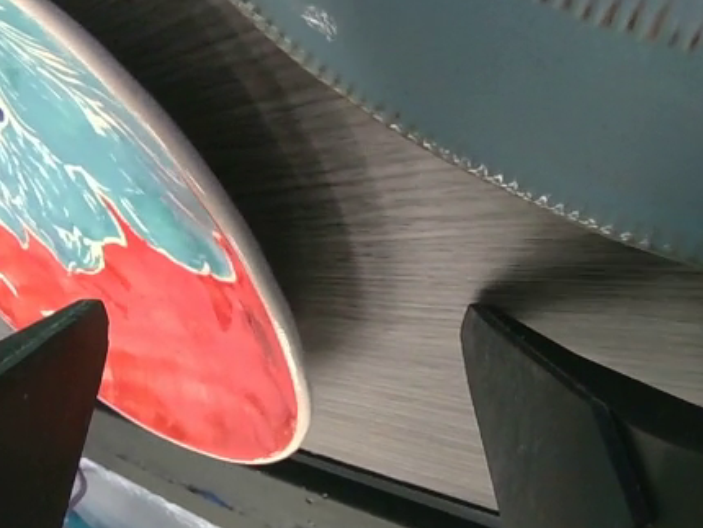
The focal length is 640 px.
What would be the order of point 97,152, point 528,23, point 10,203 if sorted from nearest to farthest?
1. point 528,23
2. point 97,152
3. point 10,203

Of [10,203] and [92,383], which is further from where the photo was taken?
[10,203]

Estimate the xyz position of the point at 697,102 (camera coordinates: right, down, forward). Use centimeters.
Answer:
(4.3, -2.0, 8.3)

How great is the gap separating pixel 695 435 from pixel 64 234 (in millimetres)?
209

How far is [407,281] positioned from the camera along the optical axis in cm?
15.9

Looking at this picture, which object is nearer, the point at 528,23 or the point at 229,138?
the point at 528,23

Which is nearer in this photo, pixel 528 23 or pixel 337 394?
pixel 528 23

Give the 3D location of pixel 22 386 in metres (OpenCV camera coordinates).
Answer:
(-0.053, 0.020, 0.100)

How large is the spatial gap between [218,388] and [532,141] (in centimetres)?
16.2

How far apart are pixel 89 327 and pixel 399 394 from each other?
100 millimetres

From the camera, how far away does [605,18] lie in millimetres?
84

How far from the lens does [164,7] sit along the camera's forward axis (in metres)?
0.136

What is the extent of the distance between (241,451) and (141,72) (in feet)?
0.440

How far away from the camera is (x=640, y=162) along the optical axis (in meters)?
0.087

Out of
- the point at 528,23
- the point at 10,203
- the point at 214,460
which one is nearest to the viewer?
the point at 528,23

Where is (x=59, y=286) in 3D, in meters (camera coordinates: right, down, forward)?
(-0.122, 0.010, 0.258)

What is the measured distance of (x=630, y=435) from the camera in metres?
0.080

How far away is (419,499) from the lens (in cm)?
26.4

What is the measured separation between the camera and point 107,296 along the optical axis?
0.240 meters

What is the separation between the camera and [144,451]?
0.433 metres

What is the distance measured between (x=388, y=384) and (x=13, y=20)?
142 mm

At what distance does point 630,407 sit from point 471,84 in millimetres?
48

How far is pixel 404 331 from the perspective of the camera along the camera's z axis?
0.174 meters
